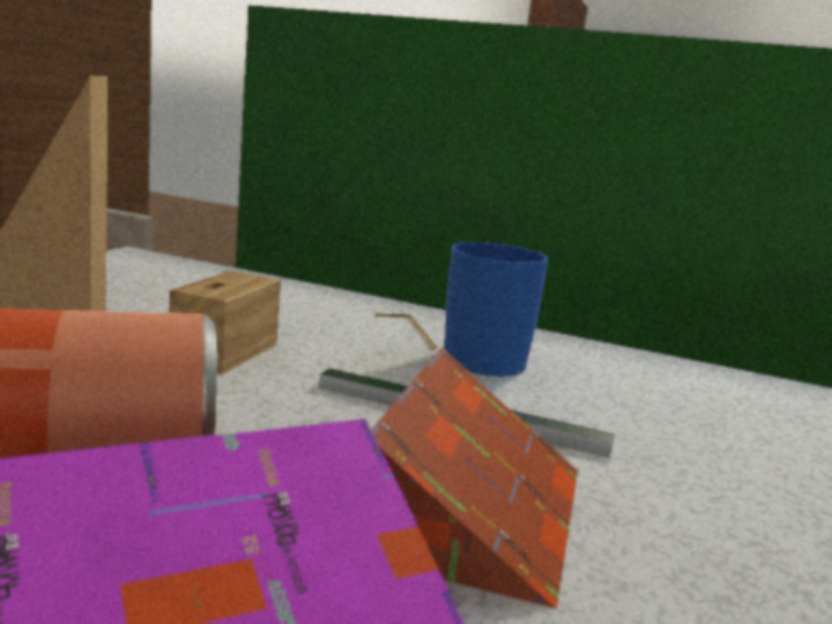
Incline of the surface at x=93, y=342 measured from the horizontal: 29°
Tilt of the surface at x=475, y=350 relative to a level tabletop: 86°
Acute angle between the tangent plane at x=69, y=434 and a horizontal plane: 84°
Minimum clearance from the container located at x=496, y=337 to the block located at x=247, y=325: 11 centimetres
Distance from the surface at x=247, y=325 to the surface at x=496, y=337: 16 centimetres
